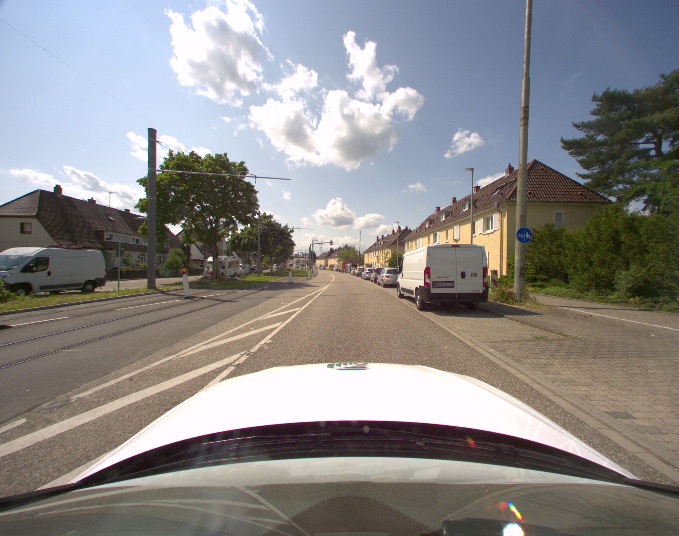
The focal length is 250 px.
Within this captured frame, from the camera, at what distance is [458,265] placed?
8.11 metres

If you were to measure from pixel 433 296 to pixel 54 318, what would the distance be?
37.9ft

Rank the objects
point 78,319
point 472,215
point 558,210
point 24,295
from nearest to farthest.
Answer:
point 78,319 < point 24,295 < point 558,210 < point 472,215

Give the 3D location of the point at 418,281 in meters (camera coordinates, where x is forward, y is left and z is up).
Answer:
(8.79, -2.56, -0.50)

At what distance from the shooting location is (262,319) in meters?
7.23

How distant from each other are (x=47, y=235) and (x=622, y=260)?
43654 mm

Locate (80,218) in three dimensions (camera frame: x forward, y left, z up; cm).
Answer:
(2999, 3108, 554)

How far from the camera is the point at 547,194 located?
1869 cm

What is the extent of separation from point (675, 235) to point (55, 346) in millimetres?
18047

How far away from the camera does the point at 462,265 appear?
319 inches

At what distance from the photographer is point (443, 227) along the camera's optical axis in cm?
2947

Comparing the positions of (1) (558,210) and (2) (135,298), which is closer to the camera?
(2) (135,298)

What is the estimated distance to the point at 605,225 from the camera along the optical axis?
11.5 metres

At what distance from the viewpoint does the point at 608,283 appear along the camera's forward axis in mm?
10998

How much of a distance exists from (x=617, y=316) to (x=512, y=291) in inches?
114

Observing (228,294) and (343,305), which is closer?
(343,305)

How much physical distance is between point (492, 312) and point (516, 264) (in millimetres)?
9687

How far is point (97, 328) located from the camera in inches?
257

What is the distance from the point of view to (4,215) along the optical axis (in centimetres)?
2472

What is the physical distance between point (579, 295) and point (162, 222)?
3069 cm

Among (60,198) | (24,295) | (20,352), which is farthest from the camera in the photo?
(60,198)

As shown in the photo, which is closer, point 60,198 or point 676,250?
point 676,250

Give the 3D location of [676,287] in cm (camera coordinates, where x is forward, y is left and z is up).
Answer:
(896, -1173, -73)
